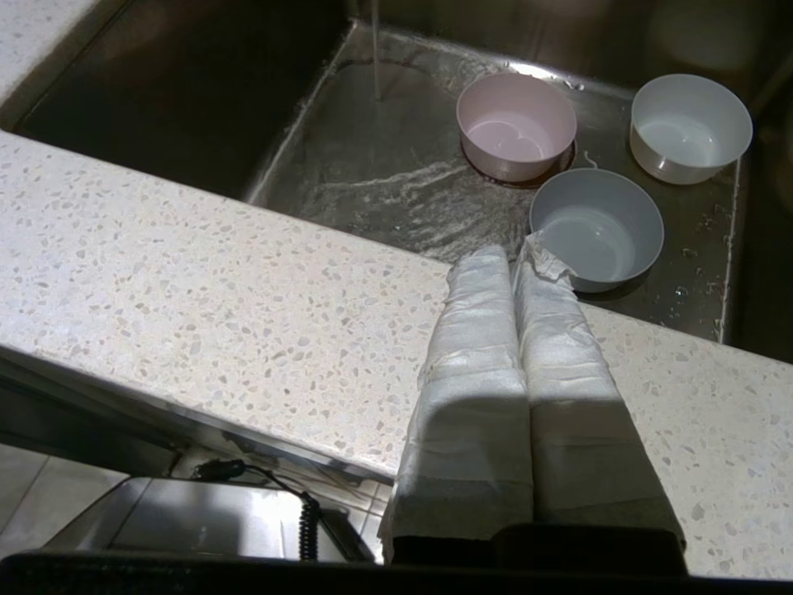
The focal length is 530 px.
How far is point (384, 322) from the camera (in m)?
0.23
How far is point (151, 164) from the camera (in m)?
0.39
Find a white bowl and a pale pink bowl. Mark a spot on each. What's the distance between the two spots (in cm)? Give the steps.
White bowl: at (691, 122), depth ≈ 54.8 cm
Pale pink bowl: at (515, 114), depth ≈ 56.2 cm
Gap in the image plane ≈ 18.2 cm
Depth gap = 56.2 - 54.8 = 1.4 cm
Straight-line distance = √(gap in the image plane² + depth gap²) = √(18.2² + 1.4²) = 18.3 cm
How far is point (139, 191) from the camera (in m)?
0.26
